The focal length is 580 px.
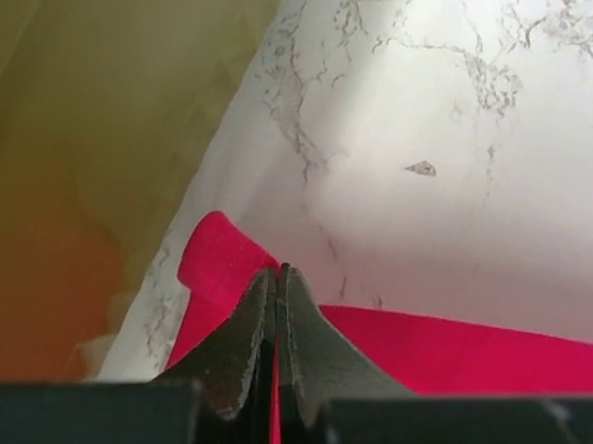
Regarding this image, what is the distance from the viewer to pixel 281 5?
9.72 inches

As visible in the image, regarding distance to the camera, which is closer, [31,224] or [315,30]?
[31,224]

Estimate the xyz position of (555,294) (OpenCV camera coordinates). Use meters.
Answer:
(0.096, 0.027, 0.215)

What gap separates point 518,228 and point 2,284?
178mm

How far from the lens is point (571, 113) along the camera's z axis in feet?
0.734

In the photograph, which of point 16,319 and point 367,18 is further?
point 367,18

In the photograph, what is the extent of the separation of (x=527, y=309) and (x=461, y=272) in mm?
27

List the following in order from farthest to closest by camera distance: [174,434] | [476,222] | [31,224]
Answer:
[476,222], [31,224], [174,434]

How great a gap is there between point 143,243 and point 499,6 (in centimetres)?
16.9

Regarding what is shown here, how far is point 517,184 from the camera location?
0.223 m

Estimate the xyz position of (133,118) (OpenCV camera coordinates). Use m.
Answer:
(-0.041, -0.026, 0.144)

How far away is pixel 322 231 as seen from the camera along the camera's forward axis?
23.1cm

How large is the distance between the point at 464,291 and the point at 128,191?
0.425 ft

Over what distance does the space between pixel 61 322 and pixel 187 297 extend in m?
0.079

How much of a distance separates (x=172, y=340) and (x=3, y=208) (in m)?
0.136

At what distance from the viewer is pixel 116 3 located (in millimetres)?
112

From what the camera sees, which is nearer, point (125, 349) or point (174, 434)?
point (174, 434)

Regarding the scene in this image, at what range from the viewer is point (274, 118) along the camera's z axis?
0.240 meters

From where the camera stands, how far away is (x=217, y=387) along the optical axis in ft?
0.250

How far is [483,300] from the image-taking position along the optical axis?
8.60 inches

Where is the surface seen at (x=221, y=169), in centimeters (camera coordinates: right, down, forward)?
(-3.1, -2.2, 24.0)

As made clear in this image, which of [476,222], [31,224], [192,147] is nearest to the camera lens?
[31,224]

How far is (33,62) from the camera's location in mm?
94
